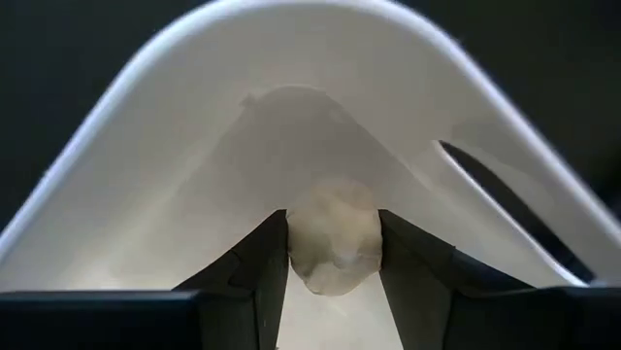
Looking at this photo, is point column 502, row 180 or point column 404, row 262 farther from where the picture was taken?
point column 502, row 180
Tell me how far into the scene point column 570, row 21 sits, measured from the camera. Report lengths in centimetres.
12 cm
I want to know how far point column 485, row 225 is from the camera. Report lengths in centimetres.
16 cm
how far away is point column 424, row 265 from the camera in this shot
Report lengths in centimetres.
7 cm
